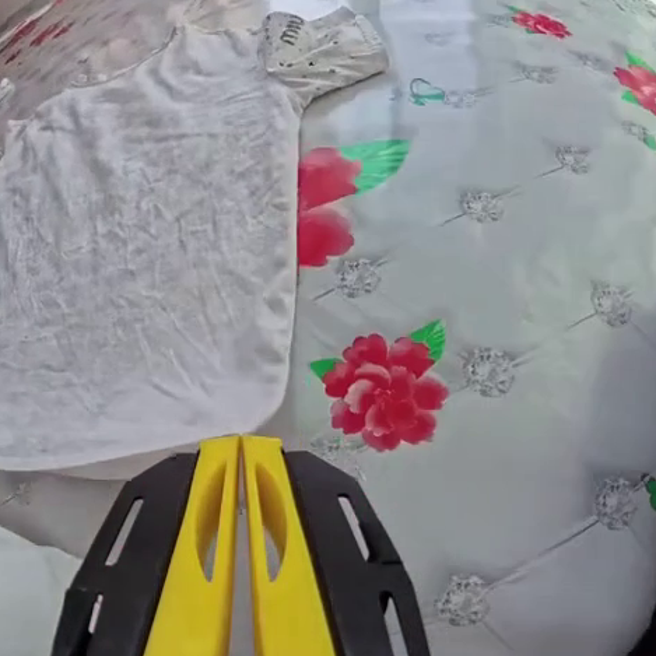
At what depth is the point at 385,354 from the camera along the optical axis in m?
0.309

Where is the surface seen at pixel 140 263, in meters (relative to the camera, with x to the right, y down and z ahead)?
(-0.192, -0.077, 0.392)

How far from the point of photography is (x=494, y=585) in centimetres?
22.4

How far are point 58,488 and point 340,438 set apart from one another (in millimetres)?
286

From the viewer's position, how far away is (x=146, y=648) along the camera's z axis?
0.148ft

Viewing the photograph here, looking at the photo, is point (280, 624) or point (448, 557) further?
point (448, 557)

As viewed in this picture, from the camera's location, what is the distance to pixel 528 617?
21.1 centimetres

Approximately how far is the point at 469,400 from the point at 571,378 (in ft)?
0.280

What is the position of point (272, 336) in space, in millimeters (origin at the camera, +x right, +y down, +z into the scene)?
(-46, 6, 328)

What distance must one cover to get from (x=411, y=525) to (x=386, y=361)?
122 millimetres

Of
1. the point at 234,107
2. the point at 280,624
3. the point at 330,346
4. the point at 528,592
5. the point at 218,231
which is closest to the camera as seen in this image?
the point at 280,624

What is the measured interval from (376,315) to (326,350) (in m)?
0.049

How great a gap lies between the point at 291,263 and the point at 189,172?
193mm

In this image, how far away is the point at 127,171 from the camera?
464mm

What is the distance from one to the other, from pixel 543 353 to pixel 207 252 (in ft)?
1.005

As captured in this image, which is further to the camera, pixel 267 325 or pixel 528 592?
pixel 267 325

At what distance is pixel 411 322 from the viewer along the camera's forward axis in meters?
0.317

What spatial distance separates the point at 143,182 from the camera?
1.467 ft

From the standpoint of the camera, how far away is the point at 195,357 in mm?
336

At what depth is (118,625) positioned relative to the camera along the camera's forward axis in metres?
0.047

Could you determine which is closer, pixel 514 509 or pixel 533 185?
pixel 514 509

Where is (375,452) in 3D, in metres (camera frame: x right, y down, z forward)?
(0.037, 0.087, 0.279)

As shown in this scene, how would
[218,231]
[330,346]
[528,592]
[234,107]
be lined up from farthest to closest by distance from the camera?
[234,107]
[218,231]
[330,346]
[528,592]
